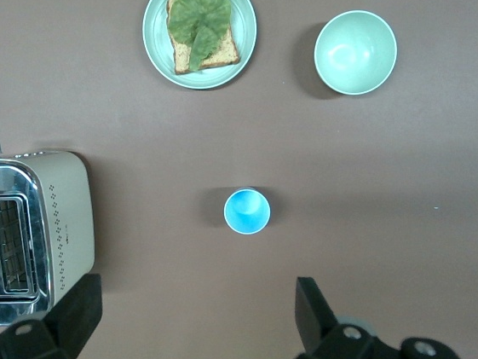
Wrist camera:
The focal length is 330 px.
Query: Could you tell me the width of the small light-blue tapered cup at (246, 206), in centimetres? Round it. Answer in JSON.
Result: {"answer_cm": 8}
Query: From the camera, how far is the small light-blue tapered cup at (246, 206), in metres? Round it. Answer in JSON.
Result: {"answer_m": 0.62}
